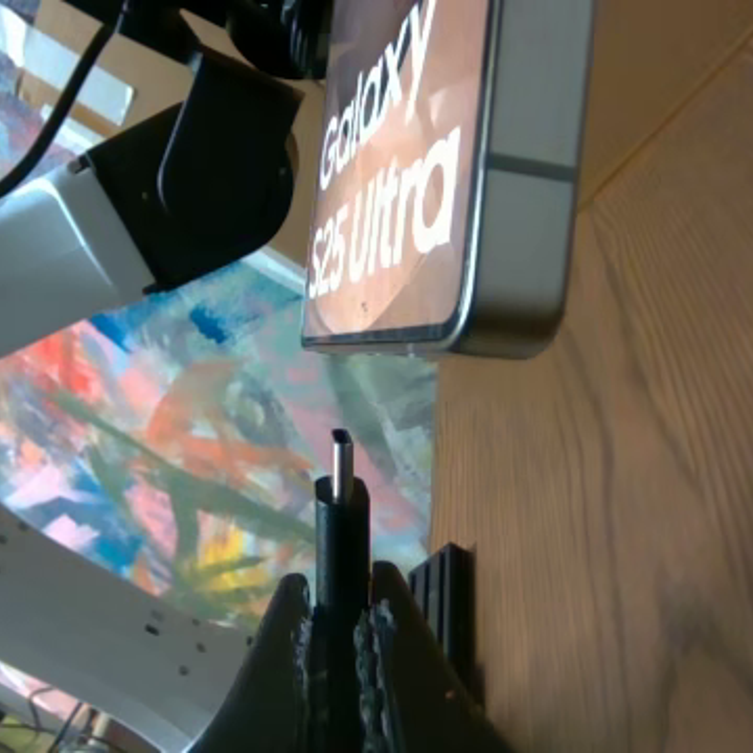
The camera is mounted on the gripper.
[request] left or right for the phone
[reply] right
[request] Is it an upward or downward move in the gripper's image to point at the phone?
[reply] up
